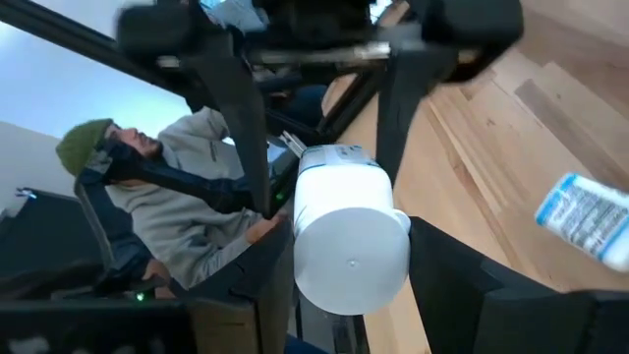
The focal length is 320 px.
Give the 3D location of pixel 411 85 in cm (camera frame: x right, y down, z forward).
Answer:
(4.1, -4.2, 14.5)

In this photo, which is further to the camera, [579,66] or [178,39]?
[579,66]

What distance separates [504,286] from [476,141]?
1.179 feet

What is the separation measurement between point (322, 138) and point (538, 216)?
18.20 inches

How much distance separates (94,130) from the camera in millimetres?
945

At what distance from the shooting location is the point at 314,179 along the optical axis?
0.113m

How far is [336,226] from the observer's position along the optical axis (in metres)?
0.096

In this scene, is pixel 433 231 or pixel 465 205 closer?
pixel 433 231

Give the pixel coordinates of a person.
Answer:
[168,210]

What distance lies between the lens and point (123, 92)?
2099 millimetres

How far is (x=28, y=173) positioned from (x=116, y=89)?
0.718m

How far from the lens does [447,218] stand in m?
0.381

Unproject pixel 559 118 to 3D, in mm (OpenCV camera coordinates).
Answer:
(233, -57, 308)

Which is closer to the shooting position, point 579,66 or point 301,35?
point 301,35

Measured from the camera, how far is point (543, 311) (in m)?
0.048

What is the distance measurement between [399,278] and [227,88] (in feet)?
0.329

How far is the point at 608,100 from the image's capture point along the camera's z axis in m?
0.278

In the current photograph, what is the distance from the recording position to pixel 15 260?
5.293 feet
